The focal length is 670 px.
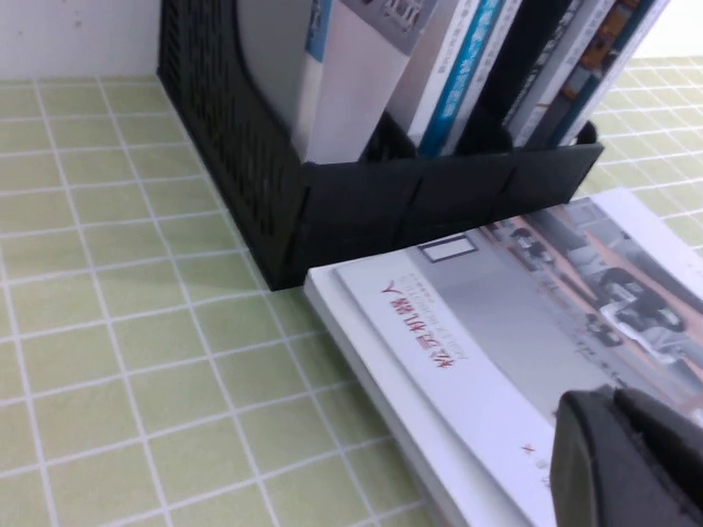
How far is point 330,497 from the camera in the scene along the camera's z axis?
357 mm

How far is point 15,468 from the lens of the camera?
12.85 inches

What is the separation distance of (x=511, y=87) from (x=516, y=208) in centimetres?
8.9

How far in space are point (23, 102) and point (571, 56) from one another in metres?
0.416

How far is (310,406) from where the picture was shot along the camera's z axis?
15.57 inches

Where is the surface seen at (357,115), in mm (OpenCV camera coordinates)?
(2, -87, 378)

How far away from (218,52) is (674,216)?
0.439 metres

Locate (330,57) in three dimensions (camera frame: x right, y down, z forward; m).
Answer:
(-0.012, -0.109, 0.345)

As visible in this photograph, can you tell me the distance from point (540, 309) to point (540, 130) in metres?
0.151

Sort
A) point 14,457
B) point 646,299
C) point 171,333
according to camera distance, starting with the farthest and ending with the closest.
1. point 646,299
2. point 171,333
3. point 14,457

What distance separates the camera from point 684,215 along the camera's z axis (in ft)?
2.086

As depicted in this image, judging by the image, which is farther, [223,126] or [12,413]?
[223,126]

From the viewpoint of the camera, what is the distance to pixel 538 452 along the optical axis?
357 millimetres

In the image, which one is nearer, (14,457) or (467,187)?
(14,457)

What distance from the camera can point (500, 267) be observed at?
45.6cm

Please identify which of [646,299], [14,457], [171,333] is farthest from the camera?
[646,299]

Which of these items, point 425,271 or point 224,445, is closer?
point 224,445

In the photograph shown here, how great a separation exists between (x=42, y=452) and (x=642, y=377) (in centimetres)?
34.4

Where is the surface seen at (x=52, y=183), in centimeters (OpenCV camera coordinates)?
(-21.3, -6.1, 47.6)

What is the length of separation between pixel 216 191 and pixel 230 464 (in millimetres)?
232

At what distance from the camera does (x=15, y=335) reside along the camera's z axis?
0.380 metres

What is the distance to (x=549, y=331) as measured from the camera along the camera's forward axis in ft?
1.393

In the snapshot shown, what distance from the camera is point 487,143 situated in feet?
1.606
